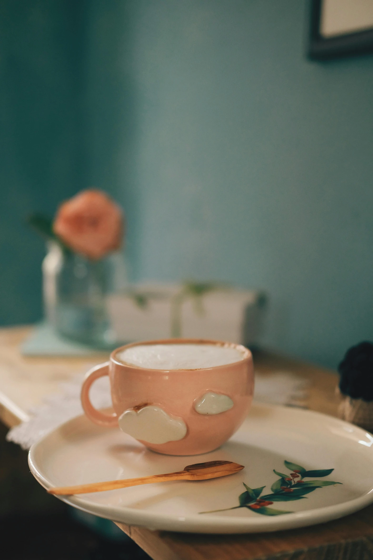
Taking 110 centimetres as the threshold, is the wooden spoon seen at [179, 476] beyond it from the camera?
No
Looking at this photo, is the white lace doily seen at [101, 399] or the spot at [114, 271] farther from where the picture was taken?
spot at [114, 271]
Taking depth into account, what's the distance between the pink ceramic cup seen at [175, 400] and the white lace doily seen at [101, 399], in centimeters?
20.3
